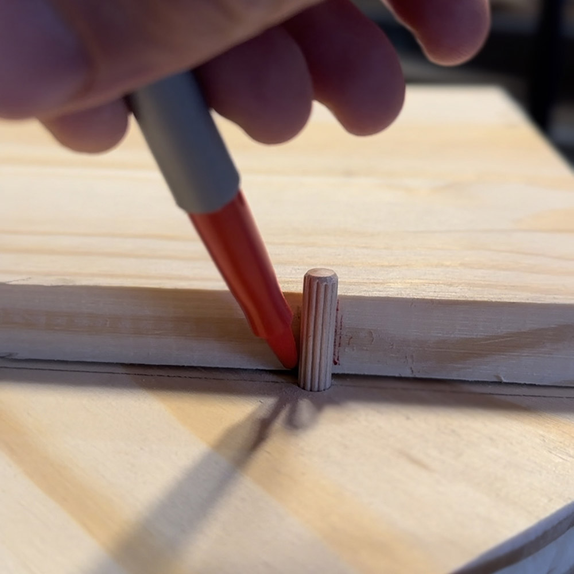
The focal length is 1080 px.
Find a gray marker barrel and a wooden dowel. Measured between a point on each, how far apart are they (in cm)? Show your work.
Gray marker barrel: at (185, 143), depth ≈ 22.2 cm
Wooden dowel: at (318, 329), depth ≈ 24.4 cm
Difference in the image plane ≈ 4.8 cm
Depth difference = 24.4 − 22.2 = 2.2 cm
Total distance = √(difference in the image plane² + depth difference²) = √(4.8² + 2.2²) = 5.3 cm
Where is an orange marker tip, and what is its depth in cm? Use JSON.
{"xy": [284, 348], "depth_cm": 24.9}
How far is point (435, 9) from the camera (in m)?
0.28
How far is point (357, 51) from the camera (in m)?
0.28
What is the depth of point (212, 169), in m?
0.23
